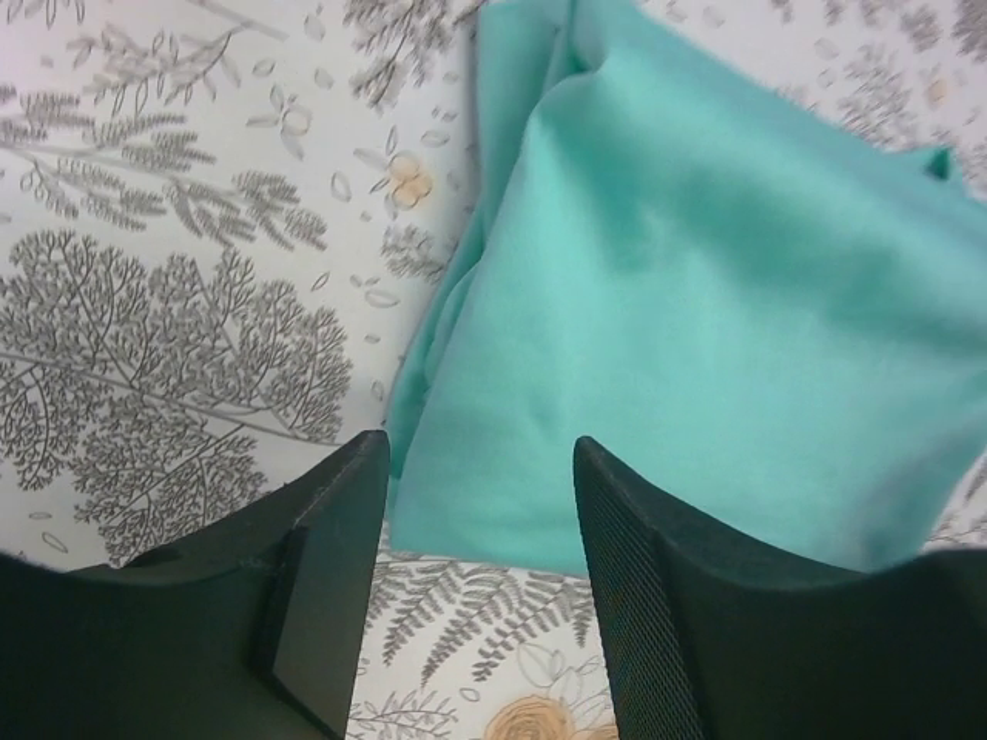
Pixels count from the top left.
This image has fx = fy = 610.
[request] What is the separation between the fingertips and the cloth at [700, 281]? Answer in inches.
[reply] 4.0
